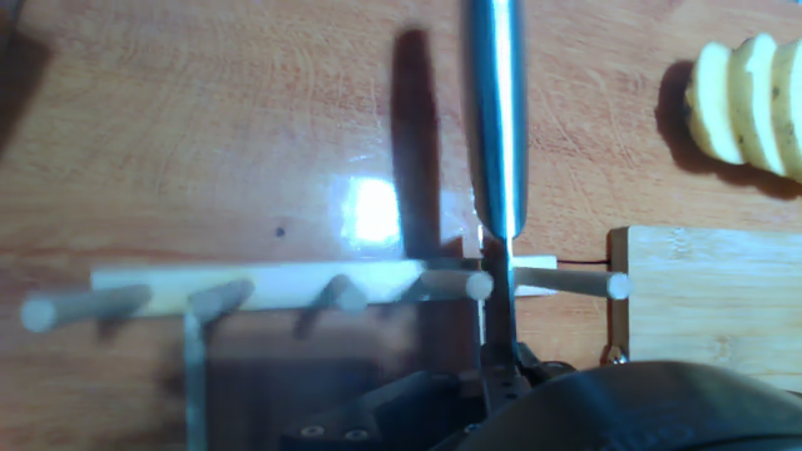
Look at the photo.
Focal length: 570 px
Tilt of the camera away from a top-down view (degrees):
9
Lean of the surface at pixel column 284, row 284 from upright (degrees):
86
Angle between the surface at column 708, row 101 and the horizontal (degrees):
4
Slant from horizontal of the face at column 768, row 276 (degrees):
0
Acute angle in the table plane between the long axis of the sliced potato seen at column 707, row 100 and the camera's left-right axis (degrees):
83
